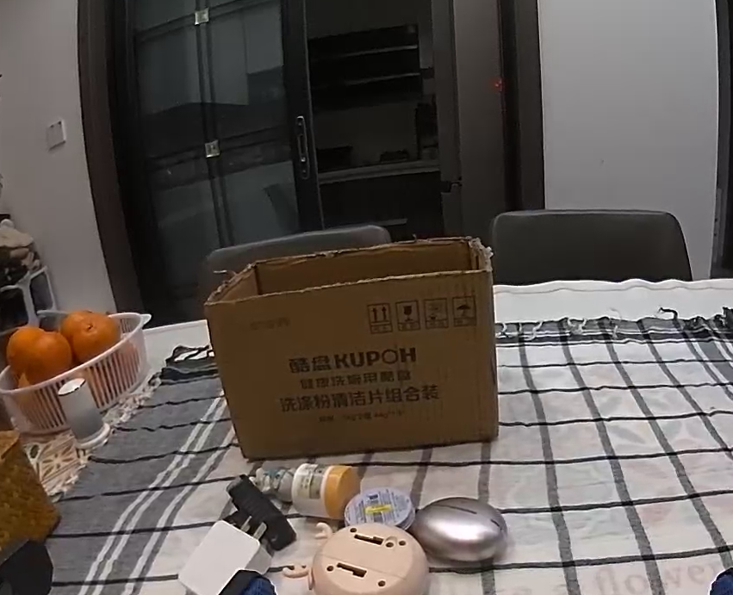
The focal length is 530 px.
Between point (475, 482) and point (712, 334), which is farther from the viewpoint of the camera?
point (712, 334)

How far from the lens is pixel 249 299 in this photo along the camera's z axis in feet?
1.352

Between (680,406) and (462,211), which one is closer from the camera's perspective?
(680,406)

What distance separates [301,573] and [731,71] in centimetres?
390.1

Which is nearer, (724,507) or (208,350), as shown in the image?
(724,507)

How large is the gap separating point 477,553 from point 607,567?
0.085 meters

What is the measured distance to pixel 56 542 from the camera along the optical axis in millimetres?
392

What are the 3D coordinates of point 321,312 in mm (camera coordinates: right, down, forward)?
(-34, 10, 407)

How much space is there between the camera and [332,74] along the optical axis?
3545 millimetres

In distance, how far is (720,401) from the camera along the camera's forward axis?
0.423 m

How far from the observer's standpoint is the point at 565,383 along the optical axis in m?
0.508

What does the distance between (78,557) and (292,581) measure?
0.691ft

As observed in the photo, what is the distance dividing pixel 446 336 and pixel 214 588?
246 mm

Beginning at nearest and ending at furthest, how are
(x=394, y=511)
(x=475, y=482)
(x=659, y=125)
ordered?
(x=394, y=511), (x=475, y=482), (x=659, y=125)

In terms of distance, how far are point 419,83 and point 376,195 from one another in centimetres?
86.5

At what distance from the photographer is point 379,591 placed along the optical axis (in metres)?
0.259

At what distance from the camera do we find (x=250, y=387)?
43.5 centimetres

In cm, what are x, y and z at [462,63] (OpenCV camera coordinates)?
(28.4, -82.9, 171.1)

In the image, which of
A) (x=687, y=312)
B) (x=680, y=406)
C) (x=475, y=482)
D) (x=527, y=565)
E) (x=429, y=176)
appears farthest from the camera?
(x=429, y=176)

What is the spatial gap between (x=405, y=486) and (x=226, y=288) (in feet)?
0.764

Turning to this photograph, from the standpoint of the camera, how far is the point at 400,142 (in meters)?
3.727

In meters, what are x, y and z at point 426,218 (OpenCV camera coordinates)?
(0.389, -0.540, 3.568)

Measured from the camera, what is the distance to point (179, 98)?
174.6 centimetres
